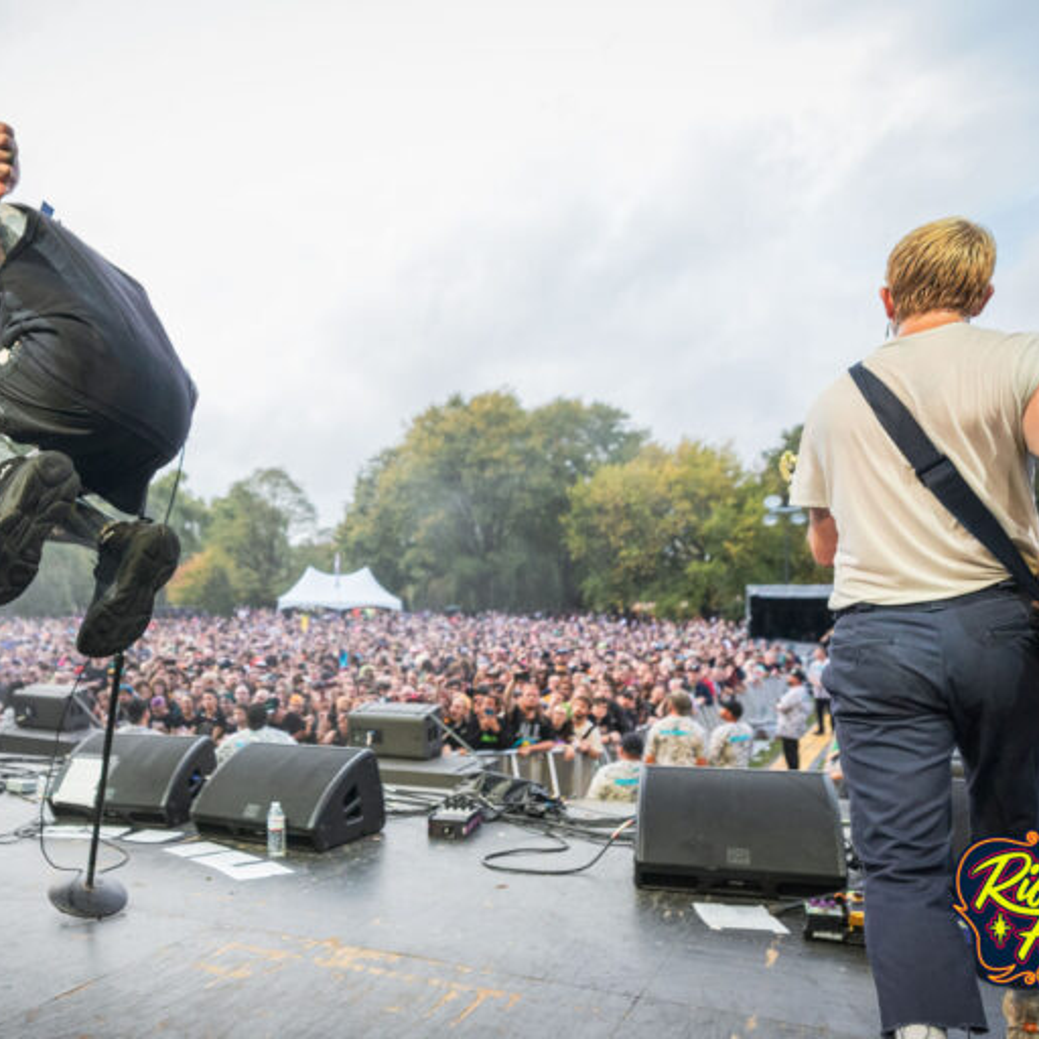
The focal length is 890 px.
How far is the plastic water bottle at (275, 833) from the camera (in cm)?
371.7
